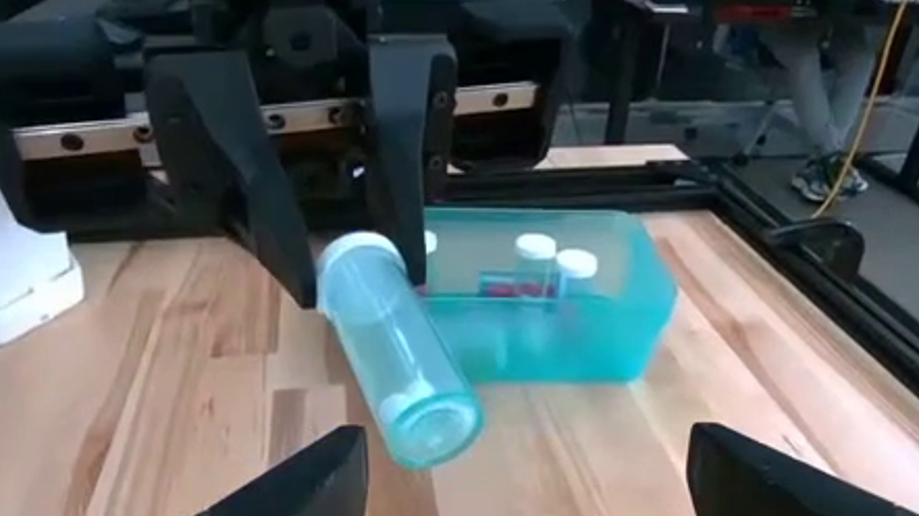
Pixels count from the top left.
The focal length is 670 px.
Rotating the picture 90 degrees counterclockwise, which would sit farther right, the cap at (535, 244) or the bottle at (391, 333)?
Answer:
The bottle
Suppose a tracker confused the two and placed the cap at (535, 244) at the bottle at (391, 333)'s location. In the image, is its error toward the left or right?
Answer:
Left
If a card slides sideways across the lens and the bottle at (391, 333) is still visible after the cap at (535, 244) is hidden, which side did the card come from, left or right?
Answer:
Right
